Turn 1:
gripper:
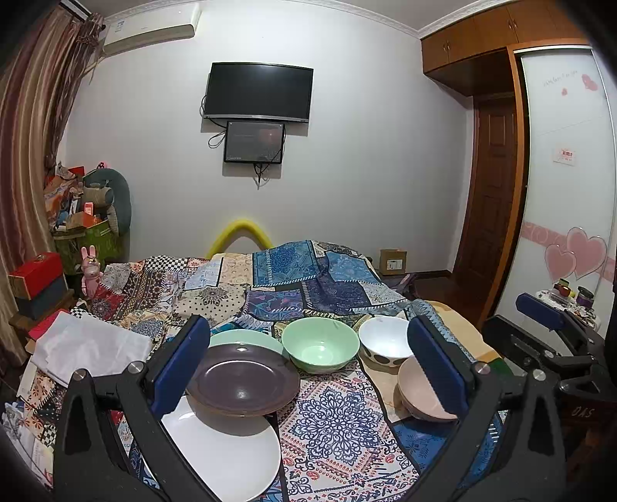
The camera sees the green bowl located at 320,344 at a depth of 1.5 feet.
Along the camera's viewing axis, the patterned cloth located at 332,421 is 0.9 feet out.
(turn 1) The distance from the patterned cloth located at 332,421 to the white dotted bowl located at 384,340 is 0.8 feet.
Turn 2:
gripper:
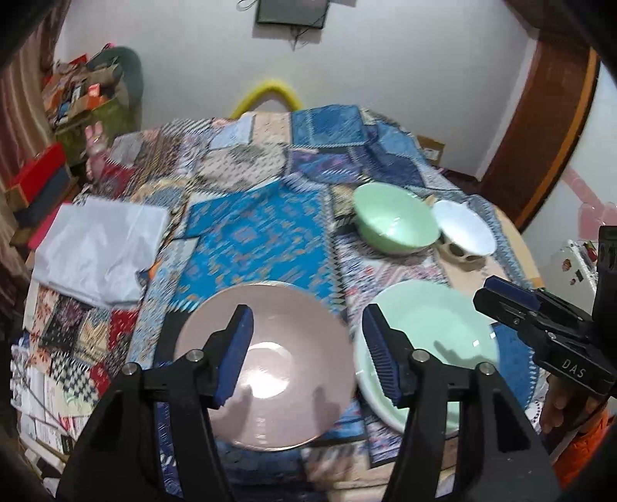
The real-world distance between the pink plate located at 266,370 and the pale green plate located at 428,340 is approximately 0.6 feet.
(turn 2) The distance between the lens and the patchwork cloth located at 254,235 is 1.1 feet.
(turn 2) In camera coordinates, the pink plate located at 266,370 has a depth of 0.7 feet.
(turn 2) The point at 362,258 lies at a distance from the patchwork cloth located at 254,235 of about 0.5 feet.
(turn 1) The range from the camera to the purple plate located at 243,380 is 1.2 feet.
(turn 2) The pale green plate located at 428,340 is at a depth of 0.8 feet.
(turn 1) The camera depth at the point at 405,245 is 6.9 feet.
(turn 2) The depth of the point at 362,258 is 1.1 feet.
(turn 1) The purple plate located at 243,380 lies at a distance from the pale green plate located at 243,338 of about 0.4 feet.
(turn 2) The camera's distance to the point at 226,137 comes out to 2.1 feet.
